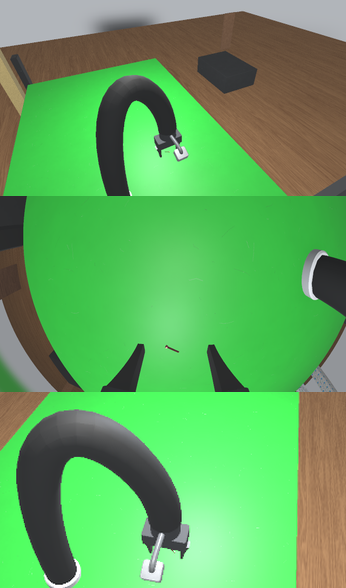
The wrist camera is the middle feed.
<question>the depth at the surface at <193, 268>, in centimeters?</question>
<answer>around 14.8 cm</answer>
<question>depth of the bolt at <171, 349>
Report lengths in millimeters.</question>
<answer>around 190 mm</answer>
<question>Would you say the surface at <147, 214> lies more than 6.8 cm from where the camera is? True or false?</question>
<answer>true</answer>
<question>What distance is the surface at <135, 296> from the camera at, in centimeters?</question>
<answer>around 16.4 cm</answer>
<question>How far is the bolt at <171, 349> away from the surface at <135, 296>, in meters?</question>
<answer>around 0.097 m</answer>
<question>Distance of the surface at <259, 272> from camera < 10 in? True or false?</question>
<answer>true</answer>
